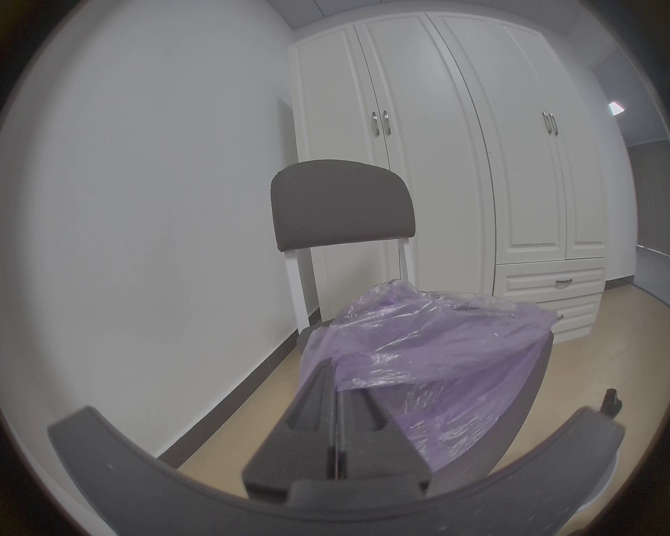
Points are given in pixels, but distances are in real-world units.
Input: So how far is point (279,221) from point (289,329)? Use a full sentence.
Output: The distance of point (279,221) from point (289,329) is about 78.2 centimeters.
Input: Find which of point (289,329) and point (208,178) lies farther from the camera. Use a full sentence.
Output: Of point (289,329) and point (208,178), the one with the larger depth is point (289,329).
Input: Point (424,245) is how far from the camera? Use a full sentence.
Output: Seen from the camera, point (424,245) lies at a depth of 66.2 centimeters.
Input: Can you measure point (208,178) to point (433,160)? Use a full sentence.
Output: distance from point (208,178) to point (433,160) is roughly 85.2 centimeters
Input: How far back from the lens is point (192,370)? Use a full sentence.
Output: The range from the camera to point (192,370) is 45.2 centimeters.
Input: how far between point (192,370) and point (424,245)
Use a full sentence.
Output: The estimated distance from point (424,245) to point (192,370) is 95.5 centimeters.
